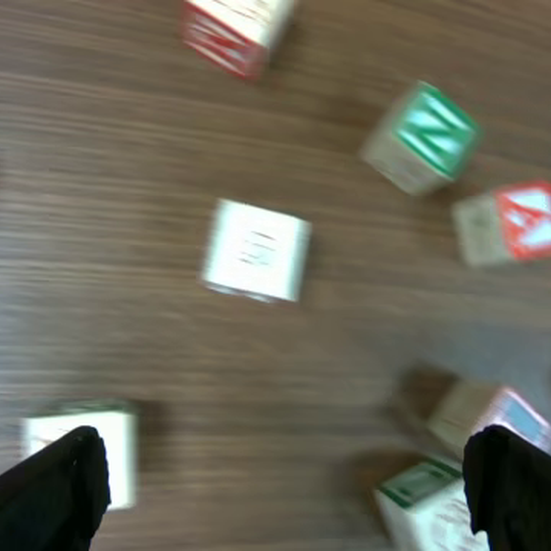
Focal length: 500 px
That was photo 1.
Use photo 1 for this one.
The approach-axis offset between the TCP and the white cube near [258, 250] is 95 millimeters.
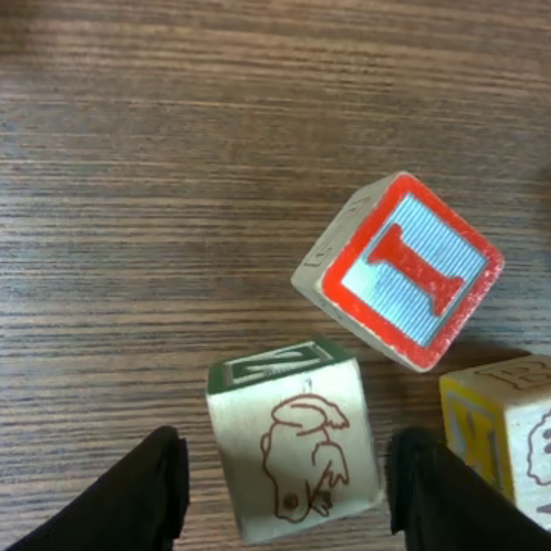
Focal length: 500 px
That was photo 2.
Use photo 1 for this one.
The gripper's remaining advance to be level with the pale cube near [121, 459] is 48 millimeters.
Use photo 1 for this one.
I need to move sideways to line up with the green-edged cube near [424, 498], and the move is 50 millimeters to the right.
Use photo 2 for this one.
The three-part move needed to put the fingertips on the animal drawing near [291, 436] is 0 millimeters to the right, 4 millimeters up and 0 millimeters forward.
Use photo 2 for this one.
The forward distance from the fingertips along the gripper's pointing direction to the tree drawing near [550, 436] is 9 millimeters.
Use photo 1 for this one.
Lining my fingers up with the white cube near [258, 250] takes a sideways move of 13 millimeters to the left.
